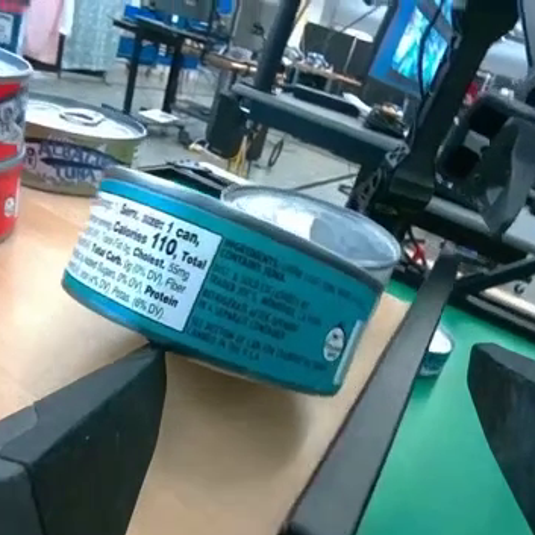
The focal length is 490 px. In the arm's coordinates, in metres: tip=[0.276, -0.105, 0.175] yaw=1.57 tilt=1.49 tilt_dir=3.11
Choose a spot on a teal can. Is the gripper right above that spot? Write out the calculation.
Teal can: at (243, 281)
Going straight down, the gripper lands at: (259, 484)
Error right in the image ≈ -0.022 m
Error up in the image ≈ 0.009 m
Image right, in the arm's axes = (cos(yaw), sin(yaw)) = (cos(1.57), sin(1.57)) = (0.001, 1.000)
Image up, in the arm's axes = (-sin(yaw), cos(yaw)) = (-1.000, 0.001)
Move = error right × image right + error up × image up = -0.022 × (0.001, 1.000) + 0.009 × (-1.000, 0.001) = (-0.009, -0.022) m
New position = tip + move = (0.276, -0.105) + (-0.009, -0.022) = (0.267, -0.127) m
Length of the move = √((-0.009)² + (-0.022)²) = 0.024 m
Lined up (within 0.02 m)? 0.024 ≥ 0.02, so no
